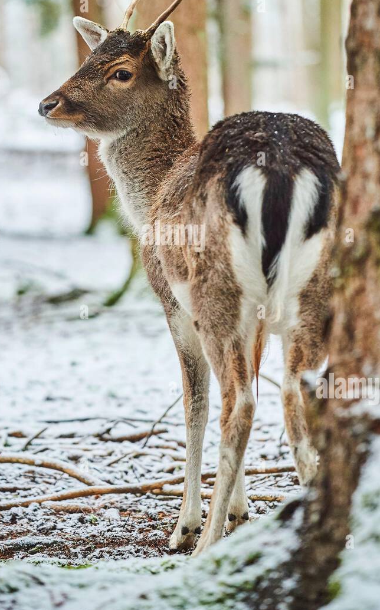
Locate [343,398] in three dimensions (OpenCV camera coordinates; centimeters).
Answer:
(50, 31, 544)

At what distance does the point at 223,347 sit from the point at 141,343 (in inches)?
364

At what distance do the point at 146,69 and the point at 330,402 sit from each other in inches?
181

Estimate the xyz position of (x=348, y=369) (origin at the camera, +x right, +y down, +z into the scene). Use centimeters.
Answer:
(52, 21, 547)

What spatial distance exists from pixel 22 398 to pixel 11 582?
7.36 metres

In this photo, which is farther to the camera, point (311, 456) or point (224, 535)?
point (224, 535)

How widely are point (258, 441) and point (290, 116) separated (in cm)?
401

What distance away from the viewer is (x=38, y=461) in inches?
385

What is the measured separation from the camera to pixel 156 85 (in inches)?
383

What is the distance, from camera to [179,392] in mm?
13029

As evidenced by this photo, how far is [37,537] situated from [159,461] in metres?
1.98

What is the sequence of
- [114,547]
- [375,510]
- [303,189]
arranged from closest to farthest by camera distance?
[375,510] < [303,189] < [114,547]

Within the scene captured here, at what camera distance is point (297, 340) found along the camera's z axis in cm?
666

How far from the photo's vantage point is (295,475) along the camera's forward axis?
983 cm

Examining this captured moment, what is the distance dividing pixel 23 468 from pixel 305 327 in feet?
13.4

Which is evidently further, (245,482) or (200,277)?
(245,482)

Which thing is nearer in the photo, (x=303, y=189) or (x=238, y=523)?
(x=303, y=189)

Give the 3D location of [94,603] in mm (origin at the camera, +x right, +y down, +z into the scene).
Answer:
(-316, 992, 5532)

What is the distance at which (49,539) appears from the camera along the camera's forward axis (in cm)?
847

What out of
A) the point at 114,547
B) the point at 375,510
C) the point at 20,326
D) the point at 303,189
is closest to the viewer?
the point at 375,510

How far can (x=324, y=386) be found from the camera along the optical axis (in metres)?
5.55

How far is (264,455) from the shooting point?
413 inches

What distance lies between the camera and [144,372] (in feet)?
47.2
